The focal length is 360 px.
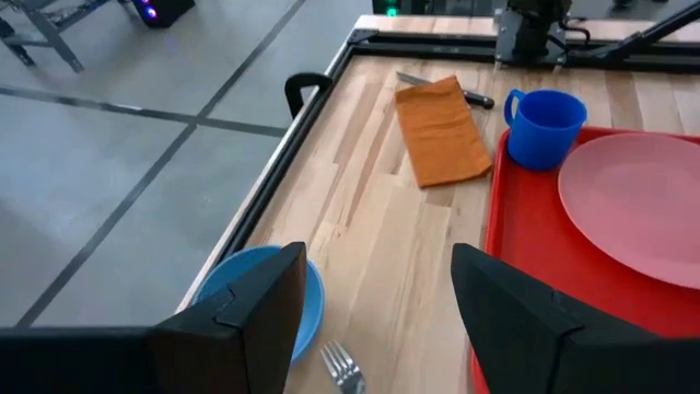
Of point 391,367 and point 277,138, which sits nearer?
point 391,367

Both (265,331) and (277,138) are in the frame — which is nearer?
(265,331)

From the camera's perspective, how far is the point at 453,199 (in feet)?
1.715

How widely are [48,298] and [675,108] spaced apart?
84.26 inches

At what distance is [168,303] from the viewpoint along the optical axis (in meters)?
1.417

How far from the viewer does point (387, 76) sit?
2.414 feet

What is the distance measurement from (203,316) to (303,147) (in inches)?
23.09

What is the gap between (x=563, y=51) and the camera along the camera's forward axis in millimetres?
669

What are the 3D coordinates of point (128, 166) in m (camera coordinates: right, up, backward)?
(-1.261, 0.187, -1.979)

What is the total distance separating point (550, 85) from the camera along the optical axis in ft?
2.140

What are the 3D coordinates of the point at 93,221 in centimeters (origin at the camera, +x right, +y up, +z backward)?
(-129.4, -10.7, -175.2)

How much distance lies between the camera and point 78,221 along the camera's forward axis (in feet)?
5.797

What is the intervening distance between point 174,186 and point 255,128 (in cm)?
54.1

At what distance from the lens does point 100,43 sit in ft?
9.844

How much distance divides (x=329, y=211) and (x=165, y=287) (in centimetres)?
123.8

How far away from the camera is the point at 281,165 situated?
0.600m

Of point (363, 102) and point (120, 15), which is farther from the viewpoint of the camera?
point (120, 15)

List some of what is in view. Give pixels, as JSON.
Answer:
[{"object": "bowl", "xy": [311, 306]}]
